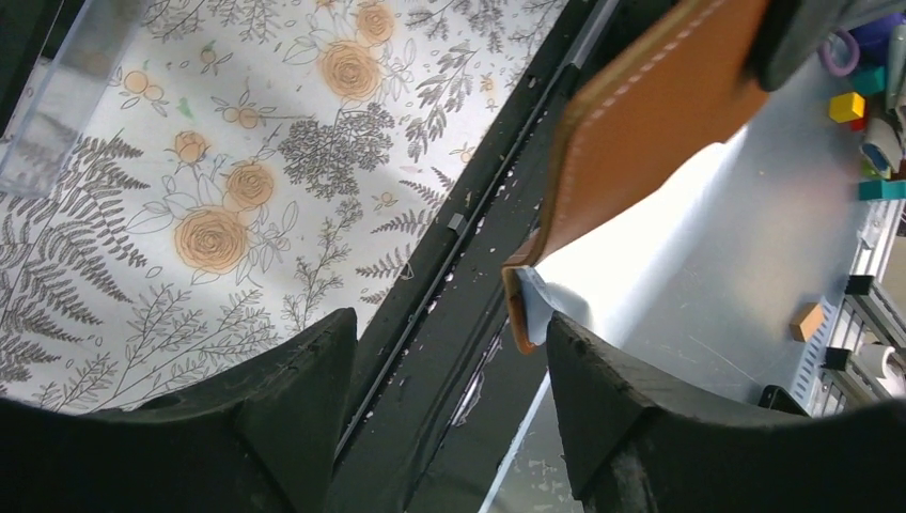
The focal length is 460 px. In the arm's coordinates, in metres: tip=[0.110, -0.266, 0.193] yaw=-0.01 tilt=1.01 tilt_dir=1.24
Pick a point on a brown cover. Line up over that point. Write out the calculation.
Brown cover: pixel (665, 104)
Where the gripper would land: (330, 303)
Error right in the image ≈ 0.002 m
Error up in the image ≈ 0.042 m
Image right, in the arm's axes = (cos(yaw), sin(yaw)) = (cos(-0.01), sin(-0.01)) = (1.000, -0.010)
Image up, in the arm's axes = (-sin(yaw), cos(yaw)) = (0.010, 1.000)
Move = error right · image right + error up · image up = 0.002 · (1.000, -0.010) + 0.042 · (0.010, 1.000) = (0.002, 0.042) m
Target = tip + move = (0.110, -0.266) + (0.002, 0.042) = (0.112, -0.224) m
Length of the move = √(0.002² + 0.042²) = 0.042 m
Lined up to begin with (within 0.02 m)? 0.042 ≥ 0.02, so no
